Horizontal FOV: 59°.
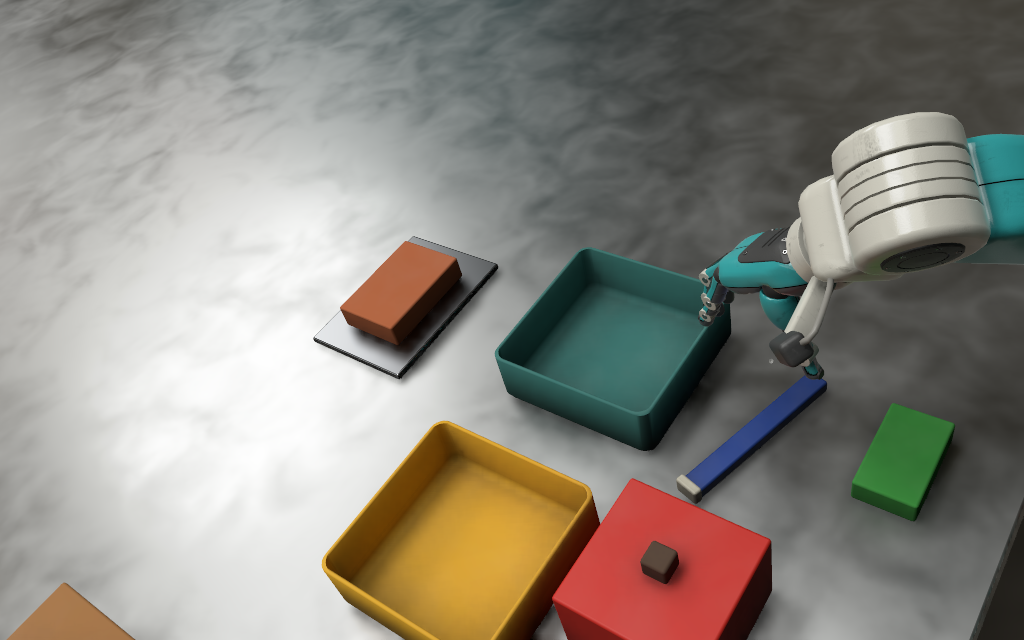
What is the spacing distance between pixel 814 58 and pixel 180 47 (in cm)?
83.1

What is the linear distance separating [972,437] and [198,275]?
67.7 centimetres

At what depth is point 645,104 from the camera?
917mm

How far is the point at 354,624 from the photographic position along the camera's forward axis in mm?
587

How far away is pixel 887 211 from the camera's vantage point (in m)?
0.40

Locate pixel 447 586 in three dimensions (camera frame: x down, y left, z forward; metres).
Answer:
(0.172, 0.042, 0.588)

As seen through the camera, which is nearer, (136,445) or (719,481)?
(719,481)

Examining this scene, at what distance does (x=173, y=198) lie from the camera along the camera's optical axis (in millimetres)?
982

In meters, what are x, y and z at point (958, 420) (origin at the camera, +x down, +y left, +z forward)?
(0.066, -0.293, 0.596)

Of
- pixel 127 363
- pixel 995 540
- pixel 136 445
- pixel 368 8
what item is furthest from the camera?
pixel 368 8

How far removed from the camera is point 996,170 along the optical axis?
414mm

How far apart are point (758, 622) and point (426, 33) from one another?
0.83 m

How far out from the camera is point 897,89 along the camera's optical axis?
84.8 cm

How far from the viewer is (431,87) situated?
1.03 m

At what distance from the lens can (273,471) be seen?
0.69 metres

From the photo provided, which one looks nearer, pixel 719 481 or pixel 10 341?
pixel 719 481

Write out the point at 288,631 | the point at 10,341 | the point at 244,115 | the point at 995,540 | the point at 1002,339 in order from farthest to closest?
the point at 244,115 → the point at 10,341 → the point at 1002,339 → the point at 288,631 → the point at 995,540

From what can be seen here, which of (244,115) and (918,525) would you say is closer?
(918,525)

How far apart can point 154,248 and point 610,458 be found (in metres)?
0.55

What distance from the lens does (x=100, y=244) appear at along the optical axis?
0.95m

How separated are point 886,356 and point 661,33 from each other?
507 mm

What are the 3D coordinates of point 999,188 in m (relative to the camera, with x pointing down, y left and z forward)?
(-0.059, -0.220, 0.411)

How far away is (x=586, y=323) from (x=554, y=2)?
1.787ft
